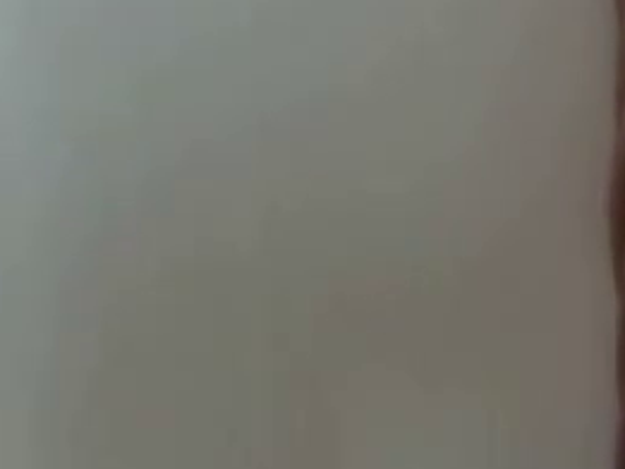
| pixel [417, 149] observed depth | 5.0 in |
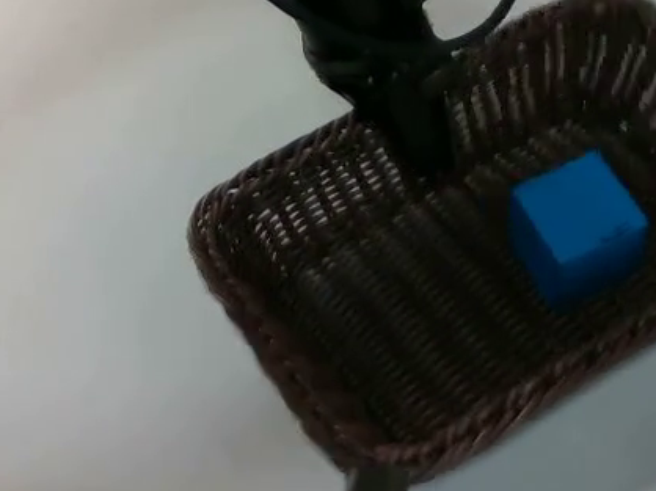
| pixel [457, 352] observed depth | 19.7 in |
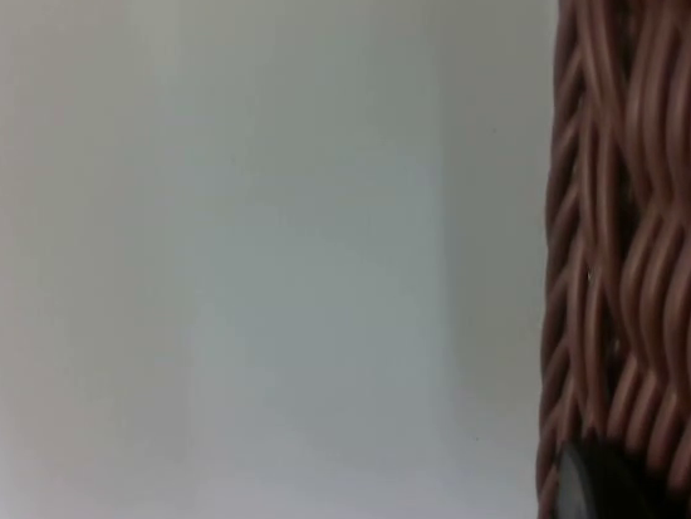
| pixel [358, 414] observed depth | 11.1 in |
